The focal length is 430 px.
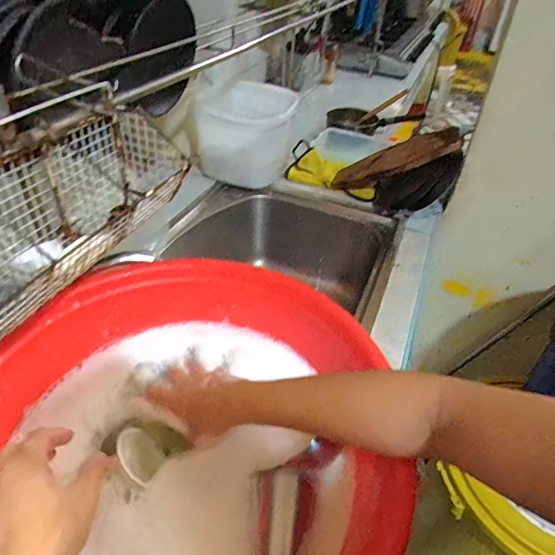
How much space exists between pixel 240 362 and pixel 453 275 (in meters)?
1.25

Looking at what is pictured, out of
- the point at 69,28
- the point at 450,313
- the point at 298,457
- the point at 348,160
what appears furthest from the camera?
the point at 348,160

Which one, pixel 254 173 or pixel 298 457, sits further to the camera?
pixel 254 173

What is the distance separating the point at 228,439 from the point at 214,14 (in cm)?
100.3

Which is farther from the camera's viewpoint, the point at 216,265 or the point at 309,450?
the point at 216,265

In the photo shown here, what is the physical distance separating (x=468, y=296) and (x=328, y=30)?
67.82 inches

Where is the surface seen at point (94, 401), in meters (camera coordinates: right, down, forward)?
(-0.218, 0.148, 0.512)

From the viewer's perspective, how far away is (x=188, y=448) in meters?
0.48

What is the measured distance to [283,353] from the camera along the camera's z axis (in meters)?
0.57

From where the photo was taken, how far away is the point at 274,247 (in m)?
1.12

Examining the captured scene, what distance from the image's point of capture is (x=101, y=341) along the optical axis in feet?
1.81

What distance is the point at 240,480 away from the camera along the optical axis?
457 mm

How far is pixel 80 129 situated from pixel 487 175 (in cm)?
83.5

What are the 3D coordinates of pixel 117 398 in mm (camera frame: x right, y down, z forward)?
(-193, 146, 517)

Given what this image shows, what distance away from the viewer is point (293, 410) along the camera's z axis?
0.40 meters

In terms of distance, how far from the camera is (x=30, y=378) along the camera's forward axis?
48.2 cm

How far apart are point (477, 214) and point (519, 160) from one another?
38.3 cm

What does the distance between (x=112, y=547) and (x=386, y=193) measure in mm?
956

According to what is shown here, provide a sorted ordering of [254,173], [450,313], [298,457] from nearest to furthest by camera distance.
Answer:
[298,457], [254,173], [450,313]

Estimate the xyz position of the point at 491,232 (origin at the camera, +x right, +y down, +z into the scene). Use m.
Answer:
(0.622, -0.132, 1.249)

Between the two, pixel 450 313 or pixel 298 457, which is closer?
pixel 298 457

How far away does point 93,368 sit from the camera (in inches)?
21.41

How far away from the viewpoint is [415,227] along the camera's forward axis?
3.302 feet
